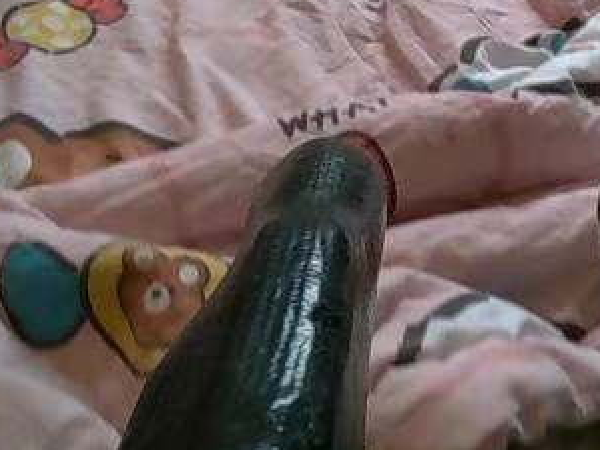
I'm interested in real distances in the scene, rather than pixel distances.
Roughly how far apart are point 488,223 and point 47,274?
21.6cm

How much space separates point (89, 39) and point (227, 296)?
1.909ft

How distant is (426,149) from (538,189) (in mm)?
72

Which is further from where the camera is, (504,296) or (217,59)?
(217,59)

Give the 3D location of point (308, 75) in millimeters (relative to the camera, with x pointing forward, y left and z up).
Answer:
(576, -7, 106)

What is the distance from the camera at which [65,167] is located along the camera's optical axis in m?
0.526

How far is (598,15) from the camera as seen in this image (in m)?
0.534

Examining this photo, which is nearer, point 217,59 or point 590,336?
point 590,336

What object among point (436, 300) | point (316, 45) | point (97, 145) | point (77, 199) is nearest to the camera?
point (436, 300)

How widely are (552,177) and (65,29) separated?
1.247 ft

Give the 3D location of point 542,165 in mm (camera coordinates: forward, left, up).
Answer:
(452, -140, 33)

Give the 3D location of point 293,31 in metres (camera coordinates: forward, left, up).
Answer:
(0.614, 0.004, 0.147)

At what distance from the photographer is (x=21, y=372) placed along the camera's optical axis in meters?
0.365

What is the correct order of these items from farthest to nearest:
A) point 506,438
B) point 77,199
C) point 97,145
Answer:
point 97,145 → point 77,199 → point 506,438

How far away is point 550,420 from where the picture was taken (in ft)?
1.096

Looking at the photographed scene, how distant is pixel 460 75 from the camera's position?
0.543 metres

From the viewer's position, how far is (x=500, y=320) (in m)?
0.370

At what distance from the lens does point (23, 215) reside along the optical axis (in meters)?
0.418

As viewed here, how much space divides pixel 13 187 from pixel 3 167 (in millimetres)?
20

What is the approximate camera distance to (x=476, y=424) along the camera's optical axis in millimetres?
312

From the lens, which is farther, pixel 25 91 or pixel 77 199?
pixel 25 91

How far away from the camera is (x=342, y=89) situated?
0.564 m

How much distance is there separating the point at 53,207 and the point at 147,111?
13.2cm
